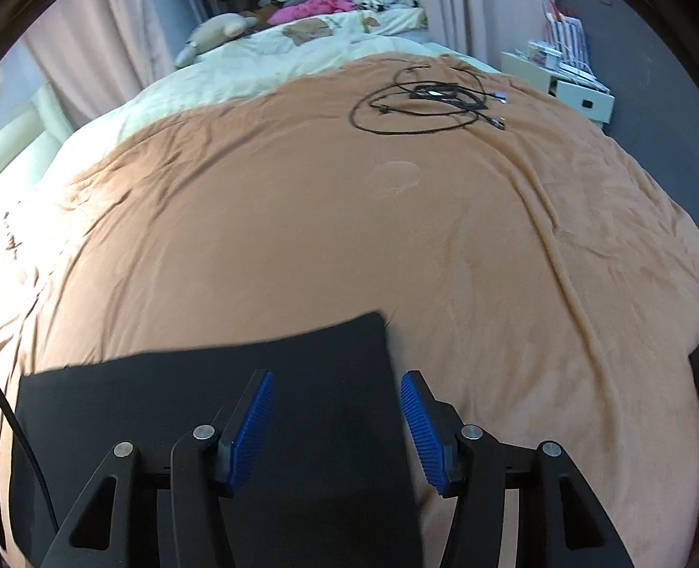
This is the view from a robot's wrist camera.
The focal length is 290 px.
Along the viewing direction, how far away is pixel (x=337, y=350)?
Looks like 19.5 cm.
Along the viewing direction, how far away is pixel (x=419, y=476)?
Looks like 13.7 cm.
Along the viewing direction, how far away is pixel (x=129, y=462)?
Looks like 5.1 cm.
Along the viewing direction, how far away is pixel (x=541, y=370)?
Looks like 16.1 cm.
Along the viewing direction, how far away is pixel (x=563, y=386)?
Looks like 15.0 cm.
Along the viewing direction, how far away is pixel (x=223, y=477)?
Looks like 5.7 cm.
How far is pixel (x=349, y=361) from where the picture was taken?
Maybe 18.8 cm.
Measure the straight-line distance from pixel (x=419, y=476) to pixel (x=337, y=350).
9.9 cm
